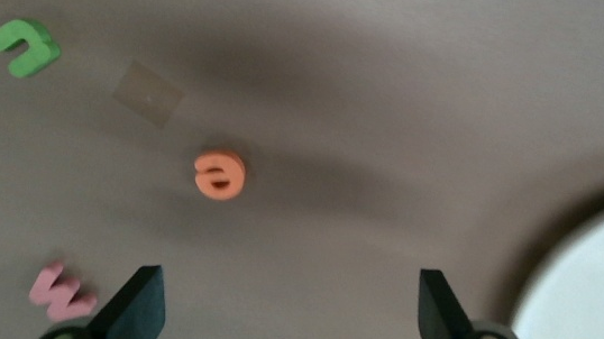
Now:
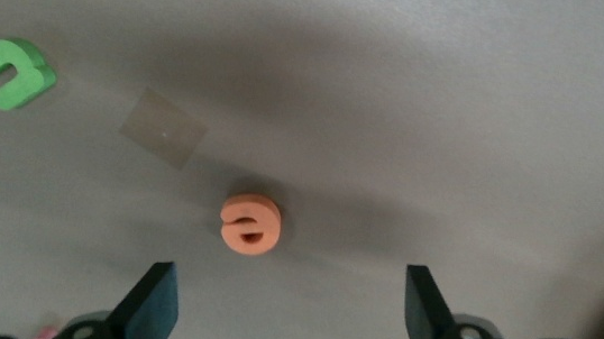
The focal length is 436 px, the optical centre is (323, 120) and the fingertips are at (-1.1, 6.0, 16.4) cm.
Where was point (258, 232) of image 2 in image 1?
[225, 181]
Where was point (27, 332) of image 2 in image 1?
[38, 264]
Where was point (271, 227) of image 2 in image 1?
[236, 177]
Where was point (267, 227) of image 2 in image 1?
[234, 177]
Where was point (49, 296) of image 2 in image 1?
[54, 235]
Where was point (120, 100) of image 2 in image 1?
[113, 70]
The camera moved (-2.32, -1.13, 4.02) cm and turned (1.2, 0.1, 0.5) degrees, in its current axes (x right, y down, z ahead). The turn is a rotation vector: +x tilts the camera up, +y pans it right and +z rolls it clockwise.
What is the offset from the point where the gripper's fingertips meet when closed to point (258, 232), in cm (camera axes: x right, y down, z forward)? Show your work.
Same point in image 1: (225, 181)
Lens distortion: small
Without the rotation = (225, 181) rotated by (-1.2, -0.1, -0.5) degrees = (224, 191)
Disparity in y = 191 − 232 = -41 px
Pixels from centre = 191 − 120 = 71 px
Depth = (focal length × move down − pixels from centre × move ahead) ÷ disparity = (436 × (-1.13) − 71 × 4.02) ÷ (-41) = (-492.68 − 285.42) ÷ (-41) = -778.1 ÷ (-41) = 19.0 cm
Right of the camera = (x − centre x) × depth ÷ focal length = (258 − 323) × 19.0 ÷ 436 = -2.8 cm
Down from the camera = (y − centre y) × depth ÷ focal length = (232 − 120) × 19.0 ÷ 436 = 4.9 cm
Offset = (right, down, depth) − fingertips = (-2.8, 4.9, 19.0) − (-1.1, 6.0, 16.4) = (-1.7, -1.1, 2.6) cm
Would the fingertips close on that exact spot? no
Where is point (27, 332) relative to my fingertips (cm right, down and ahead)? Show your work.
Same point in image 1: (38, 264)
Lens distortion: small
Without the rotation = (38, 264) rotated by (-1.2, -0.1, -0.5) degrees = (36, 277)
Disparity in y = 277 − 332 = -55 px
Pixels from centre = 277 − 120 = 157 px
Depth = (focal length × move down − pixels from centre × move ahead) ÷ disparity = (436 × (-1.13) − 157 × 4.02) ÷ (-55) = (-492.68 − 631.14) ÷ (-55) = -1123.82 ÷ (-55) = 20.4 cm
Right of the camera ≈ -14.1 cm
Down from the camera ≈ 10.1 cm
Offset = (right, down, depth) − fingertips = (-14.1, 10.1, 20.4) − (-1.1, 6.0, 16.4) = (-13.0, 4.1, 4.0) cm
Would the fingertips close on that exact spot? no
